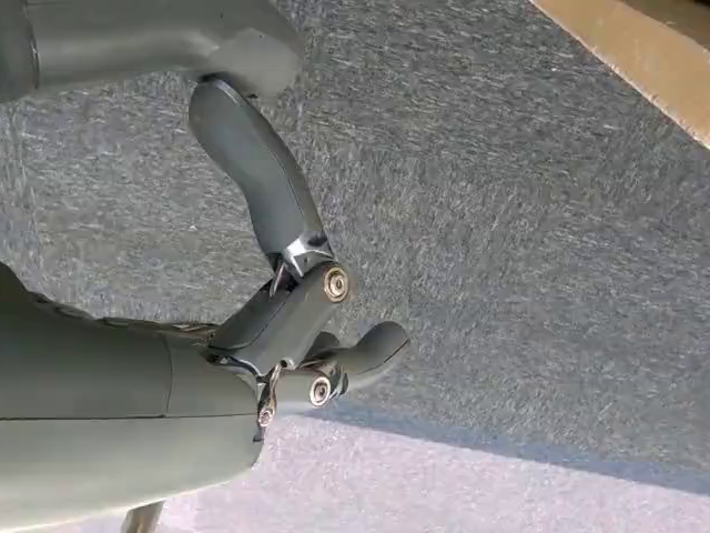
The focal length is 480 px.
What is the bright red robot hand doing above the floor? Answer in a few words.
The hand is grey, not red.

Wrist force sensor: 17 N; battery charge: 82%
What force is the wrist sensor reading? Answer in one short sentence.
The wrist force sensor reads 17 N.

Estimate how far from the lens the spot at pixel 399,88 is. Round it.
Around 0.75 m.

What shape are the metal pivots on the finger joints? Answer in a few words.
Round

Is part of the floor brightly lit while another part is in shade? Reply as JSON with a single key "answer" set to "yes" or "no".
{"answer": "yes"}

